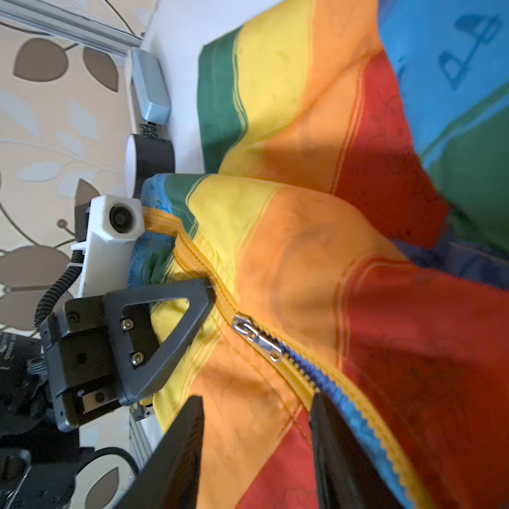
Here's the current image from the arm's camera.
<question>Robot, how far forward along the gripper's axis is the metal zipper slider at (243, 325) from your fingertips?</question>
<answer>5.3 centimeters</answer>
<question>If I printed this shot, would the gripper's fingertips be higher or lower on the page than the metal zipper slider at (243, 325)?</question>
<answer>lower</answer>
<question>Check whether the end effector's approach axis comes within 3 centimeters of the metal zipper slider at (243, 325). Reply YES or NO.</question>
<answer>YES</answer>
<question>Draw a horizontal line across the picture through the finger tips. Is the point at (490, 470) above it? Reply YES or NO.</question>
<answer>NO</answer>
